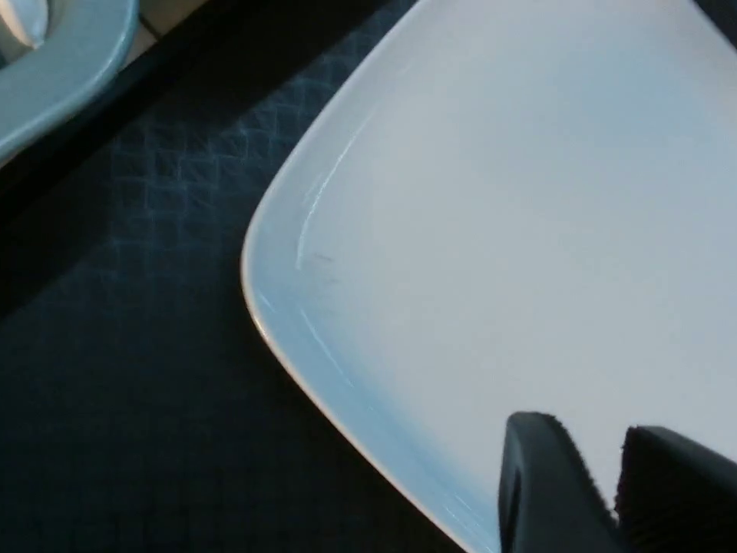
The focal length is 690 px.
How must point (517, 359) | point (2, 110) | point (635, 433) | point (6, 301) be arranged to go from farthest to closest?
point (517, 359) > point (6, 301) > point (2, 110) > point (635, 433)

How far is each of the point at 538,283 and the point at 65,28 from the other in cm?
19.0

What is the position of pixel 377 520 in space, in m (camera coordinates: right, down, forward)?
(0.003, 0.083, 0.237)

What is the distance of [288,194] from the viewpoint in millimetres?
225

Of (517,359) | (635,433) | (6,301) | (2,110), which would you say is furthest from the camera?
(517,359)

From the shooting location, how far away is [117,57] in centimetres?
14.9

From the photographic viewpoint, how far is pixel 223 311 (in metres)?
0.229

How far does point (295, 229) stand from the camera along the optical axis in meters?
0.230

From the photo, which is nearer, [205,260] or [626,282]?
[205,260]

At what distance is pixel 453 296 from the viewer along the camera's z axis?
0.258 m

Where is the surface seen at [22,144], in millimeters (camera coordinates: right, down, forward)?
(-70, -27, 139)

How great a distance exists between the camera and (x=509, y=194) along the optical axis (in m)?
0.274

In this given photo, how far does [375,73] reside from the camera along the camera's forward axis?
24.8 cm

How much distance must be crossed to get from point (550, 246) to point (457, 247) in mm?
42

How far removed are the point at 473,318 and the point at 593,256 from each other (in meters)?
0.062

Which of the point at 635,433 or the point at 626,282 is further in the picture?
the point at 626,282

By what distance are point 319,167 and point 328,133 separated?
12 millimetres

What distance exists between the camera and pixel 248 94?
24.4cm

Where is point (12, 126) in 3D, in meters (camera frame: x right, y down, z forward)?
(-0.072, -0.030, 0.138)

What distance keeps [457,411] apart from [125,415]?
4.52 inches

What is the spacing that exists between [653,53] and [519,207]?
102mm

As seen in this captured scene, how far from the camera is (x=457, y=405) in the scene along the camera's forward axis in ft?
0.826

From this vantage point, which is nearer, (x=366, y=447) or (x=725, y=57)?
(x=366, y=447)
